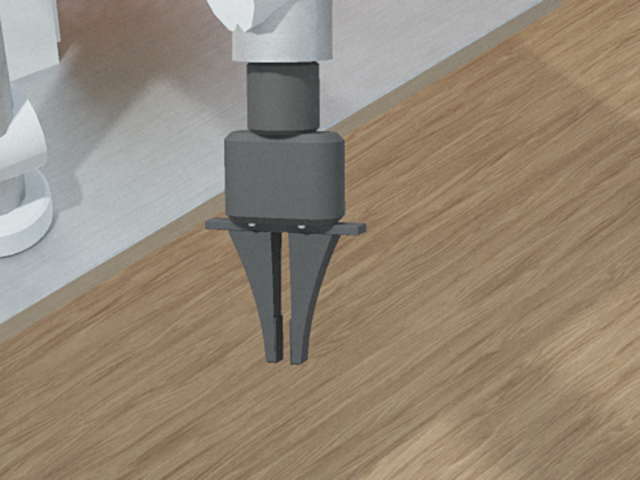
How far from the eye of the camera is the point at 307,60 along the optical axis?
1081 millimetres

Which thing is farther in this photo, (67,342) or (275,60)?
(67,342)

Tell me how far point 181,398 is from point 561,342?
0.578 meters

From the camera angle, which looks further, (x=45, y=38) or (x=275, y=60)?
(x=45, y=38)

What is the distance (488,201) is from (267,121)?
1.756 m

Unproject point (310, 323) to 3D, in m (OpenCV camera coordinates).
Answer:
(-0.006, 0.054, 1.132)

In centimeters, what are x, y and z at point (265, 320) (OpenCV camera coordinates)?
(-3.5, 5.2, 113.0)

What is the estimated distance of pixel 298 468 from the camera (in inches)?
96.67

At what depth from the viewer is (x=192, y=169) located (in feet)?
5.734

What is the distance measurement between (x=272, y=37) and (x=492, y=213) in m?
1.758

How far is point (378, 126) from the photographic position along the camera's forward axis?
293.7 centimetres

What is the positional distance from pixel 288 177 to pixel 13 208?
0.619 metres

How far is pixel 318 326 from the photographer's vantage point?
263.4cm

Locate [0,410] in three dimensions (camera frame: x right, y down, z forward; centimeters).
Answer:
(-46.2, 24.7, 251.5)

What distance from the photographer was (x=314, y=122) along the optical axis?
3.613 ft

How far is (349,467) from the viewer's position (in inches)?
96.78

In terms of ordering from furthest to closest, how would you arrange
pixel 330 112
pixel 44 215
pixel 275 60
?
1. pixel 330 112
2. pixel 44 215
3. pixel 275 60

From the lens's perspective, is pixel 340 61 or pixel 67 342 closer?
pixel 340 61

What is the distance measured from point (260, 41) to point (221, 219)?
0.127m

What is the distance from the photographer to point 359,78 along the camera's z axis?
6.055 ft

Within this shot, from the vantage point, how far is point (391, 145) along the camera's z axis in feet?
9.534

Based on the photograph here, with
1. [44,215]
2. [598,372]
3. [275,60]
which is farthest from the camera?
[598,372]

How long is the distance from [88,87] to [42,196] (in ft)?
0.654
